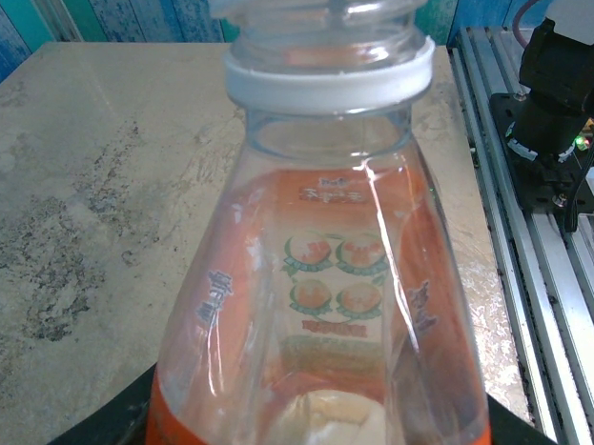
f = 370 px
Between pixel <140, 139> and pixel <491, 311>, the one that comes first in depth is pixel <491, 311>.
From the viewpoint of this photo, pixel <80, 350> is thirty-one centimetres away.
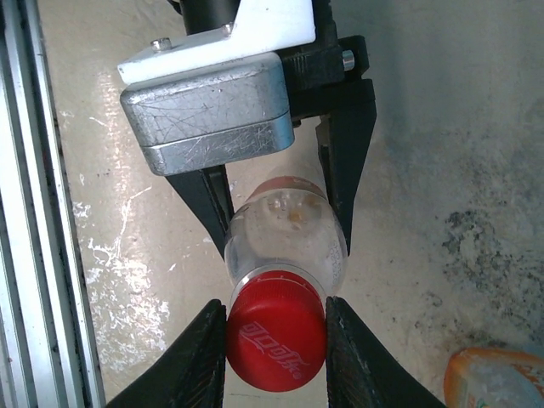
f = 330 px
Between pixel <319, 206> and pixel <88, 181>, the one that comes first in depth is pixel <319, 206>.
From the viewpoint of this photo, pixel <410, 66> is thirty-three centimetres away.
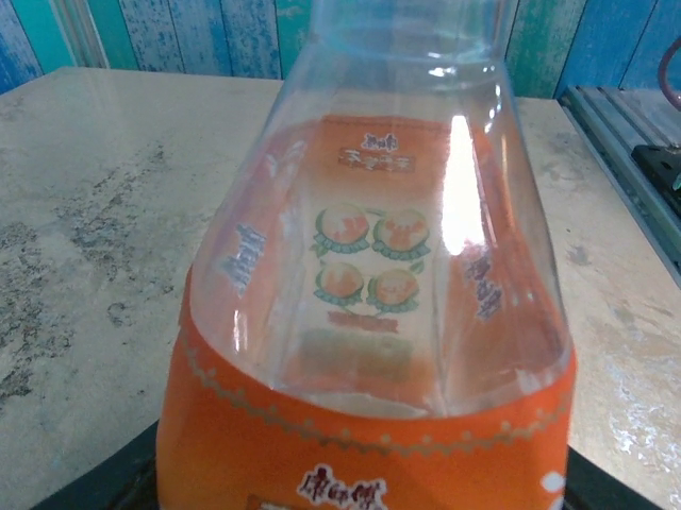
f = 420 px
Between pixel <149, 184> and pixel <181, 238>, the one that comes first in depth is pixel <181, 238>.
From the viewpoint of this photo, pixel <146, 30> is sixty-three centimetres away.
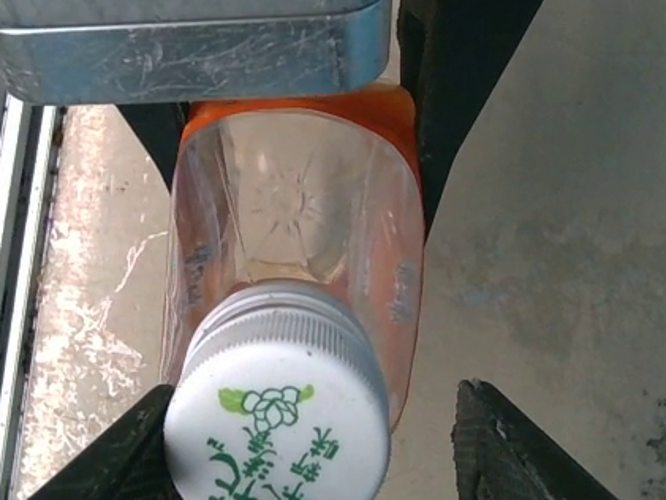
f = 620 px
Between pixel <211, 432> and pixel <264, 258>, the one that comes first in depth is pixel <211, 432>.
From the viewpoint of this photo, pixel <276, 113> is thirteen centimetres away.
